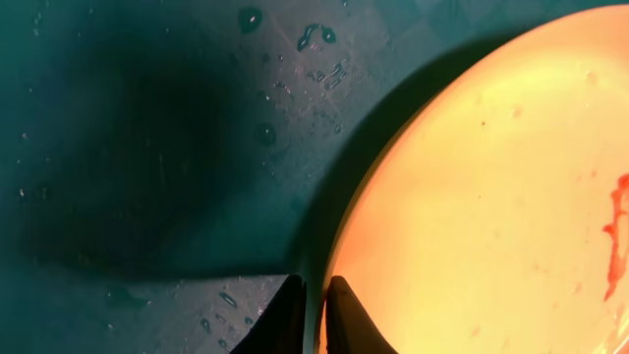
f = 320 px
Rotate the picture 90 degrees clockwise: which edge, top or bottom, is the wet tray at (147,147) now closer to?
Top.

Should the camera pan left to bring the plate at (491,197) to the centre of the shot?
No.

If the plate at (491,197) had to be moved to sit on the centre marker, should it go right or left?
Left.

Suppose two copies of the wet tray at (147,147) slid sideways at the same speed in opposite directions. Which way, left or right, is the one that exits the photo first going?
Left.

